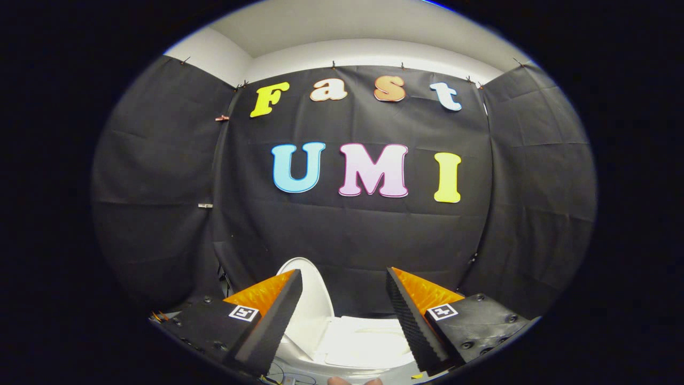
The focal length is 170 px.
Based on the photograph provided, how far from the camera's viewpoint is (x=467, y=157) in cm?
79.7

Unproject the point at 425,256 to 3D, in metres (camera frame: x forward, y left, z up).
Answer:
(0.836, -0.430, -0.357)

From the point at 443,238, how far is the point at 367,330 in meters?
0.652

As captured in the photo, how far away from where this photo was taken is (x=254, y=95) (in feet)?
3.175

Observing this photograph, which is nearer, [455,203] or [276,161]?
[455,203]

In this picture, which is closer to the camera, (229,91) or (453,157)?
(453,157)

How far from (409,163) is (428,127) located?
286mm

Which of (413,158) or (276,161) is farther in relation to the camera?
(276,161)

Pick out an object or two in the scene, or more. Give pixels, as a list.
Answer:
- white toilet (352, 342)

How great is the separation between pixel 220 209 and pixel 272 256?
51.3 centimetres

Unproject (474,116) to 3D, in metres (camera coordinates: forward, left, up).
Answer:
(0.772, -0.826, 0.611)

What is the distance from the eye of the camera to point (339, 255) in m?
0.897

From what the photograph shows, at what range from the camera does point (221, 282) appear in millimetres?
916

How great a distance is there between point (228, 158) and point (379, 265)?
1236 millimetres

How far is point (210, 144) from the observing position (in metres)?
0.872

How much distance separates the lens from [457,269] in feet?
2.681

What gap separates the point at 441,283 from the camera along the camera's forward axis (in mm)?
828

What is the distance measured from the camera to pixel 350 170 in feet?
2.911
